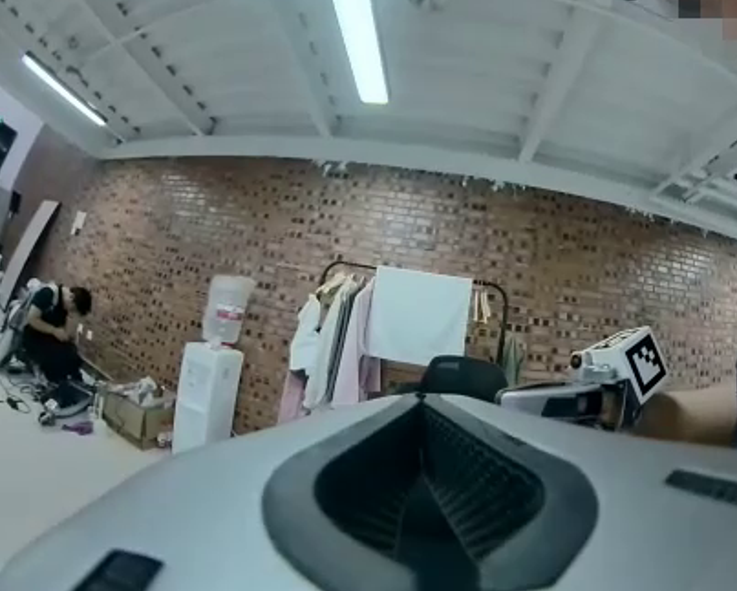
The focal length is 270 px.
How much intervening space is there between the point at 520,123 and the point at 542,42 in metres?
0.758

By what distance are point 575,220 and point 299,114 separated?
271.1 cm

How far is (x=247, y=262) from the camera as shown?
7.373ft

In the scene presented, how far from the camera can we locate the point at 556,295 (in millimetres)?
1742

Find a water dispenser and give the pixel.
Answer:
[213, 370]

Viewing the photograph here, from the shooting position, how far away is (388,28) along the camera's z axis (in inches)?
51.13

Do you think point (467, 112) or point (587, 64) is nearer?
point (587, 64)

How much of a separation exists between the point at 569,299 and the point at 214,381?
100.31 inches

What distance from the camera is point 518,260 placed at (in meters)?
1.836

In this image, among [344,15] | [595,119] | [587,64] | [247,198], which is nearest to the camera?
[344,15]

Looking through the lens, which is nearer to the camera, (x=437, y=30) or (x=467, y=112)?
(x=437, y=30)

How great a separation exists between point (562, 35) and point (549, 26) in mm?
103

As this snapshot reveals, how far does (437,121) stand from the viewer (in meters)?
2.051

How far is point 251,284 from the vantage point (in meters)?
2.048

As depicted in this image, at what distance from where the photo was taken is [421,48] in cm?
138.7

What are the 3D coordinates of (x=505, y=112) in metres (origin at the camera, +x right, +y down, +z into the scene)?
(1.049, -1.446, 1.718)

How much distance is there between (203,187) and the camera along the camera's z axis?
2504 mm

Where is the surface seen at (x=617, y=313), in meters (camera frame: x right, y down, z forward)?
(1.872, 0.198, 1.613)
